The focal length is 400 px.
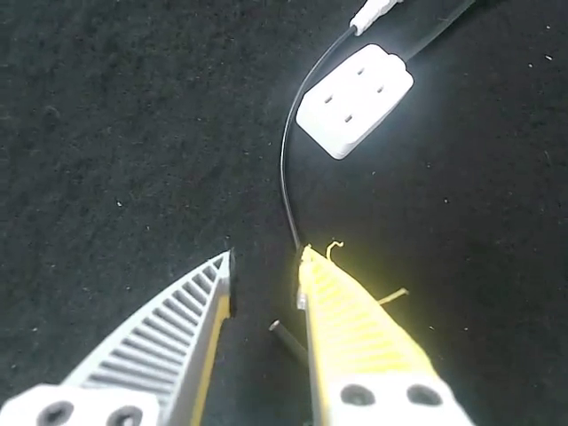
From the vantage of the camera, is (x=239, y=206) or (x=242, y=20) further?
(x=242, y=20)

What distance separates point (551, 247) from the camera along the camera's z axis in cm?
17.8

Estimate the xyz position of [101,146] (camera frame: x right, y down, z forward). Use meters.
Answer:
(-0.074, -0.026, 0.174)

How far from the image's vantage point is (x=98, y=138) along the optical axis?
0.573 feet

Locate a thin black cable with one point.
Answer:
[283,177]

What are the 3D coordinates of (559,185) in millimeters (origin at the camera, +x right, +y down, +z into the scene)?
(133, -10, 188)

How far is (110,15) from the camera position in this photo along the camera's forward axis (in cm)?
19.3

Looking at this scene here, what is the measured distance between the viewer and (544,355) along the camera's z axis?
0.534 ft

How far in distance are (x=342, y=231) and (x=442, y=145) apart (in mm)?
66

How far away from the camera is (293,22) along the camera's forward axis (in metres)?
0.20

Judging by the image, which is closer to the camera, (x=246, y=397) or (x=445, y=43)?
(x=246, y=397)

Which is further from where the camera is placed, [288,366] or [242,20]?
[242,20]

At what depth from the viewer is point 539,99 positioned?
20.3 cm

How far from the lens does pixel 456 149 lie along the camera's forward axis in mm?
190

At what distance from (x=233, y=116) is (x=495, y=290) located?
0.443ft

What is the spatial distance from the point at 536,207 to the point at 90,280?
7.62 inches

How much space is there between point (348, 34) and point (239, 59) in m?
0.06

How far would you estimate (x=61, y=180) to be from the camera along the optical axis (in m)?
0.17
